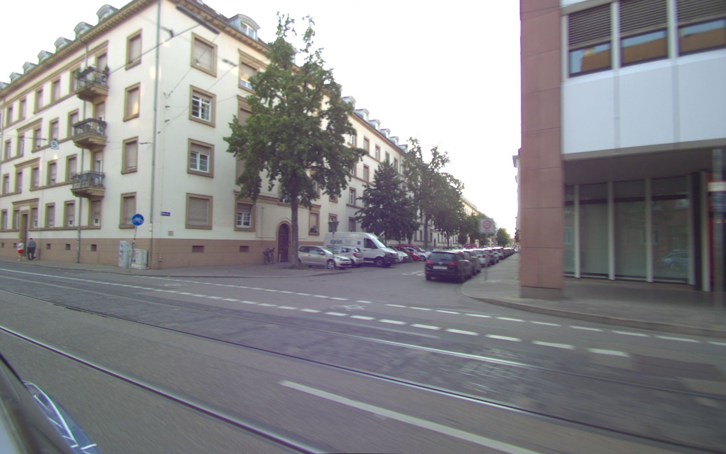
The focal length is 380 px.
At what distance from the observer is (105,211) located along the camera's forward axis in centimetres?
2375

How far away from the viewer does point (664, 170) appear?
11.7 meters

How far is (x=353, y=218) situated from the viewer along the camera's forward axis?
40673 millimetres

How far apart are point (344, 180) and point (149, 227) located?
1131 centimetres

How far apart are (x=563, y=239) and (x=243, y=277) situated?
13.4 meters

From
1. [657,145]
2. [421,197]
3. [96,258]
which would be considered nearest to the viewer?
[657,145]

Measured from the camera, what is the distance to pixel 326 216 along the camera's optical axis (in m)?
34.6

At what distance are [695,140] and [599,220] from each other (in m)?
5.61

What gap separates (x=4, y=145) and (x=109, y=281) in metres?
32.1

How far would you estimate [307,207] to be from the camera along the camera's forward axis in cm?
2727

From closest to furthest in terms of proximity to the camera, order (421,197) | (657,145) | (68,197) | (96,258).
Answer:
1. (657,145)
2. (96,258)
3. (68,197)
4. (421,197)

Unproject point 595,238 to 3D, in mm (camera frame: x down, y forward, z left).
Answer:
(466, 14193, -8959)

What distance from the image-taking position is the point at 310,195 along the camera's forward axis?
2468 centimetres

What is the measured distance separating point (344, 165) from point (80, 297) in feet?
51.7

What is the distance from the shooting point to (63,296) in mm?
10357

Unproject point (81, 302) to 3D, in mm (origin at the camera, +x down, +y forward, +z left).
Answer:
(1838, 9277, 6781)

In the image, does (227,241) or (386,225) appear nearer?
(227,241)

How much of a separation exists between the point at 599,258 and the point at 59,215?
33.8 m

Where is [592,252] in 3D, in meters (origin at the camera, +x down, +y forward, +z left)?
(0.97, 14.19, -8.84)

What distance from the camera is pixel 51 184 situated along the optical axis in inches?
1160

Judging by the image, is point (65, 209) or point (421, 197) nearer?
point (65, 209)

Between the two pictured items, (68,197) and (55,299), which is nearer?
(55,299)

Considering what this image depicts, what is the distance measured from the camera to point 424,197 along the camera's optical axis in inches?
2083
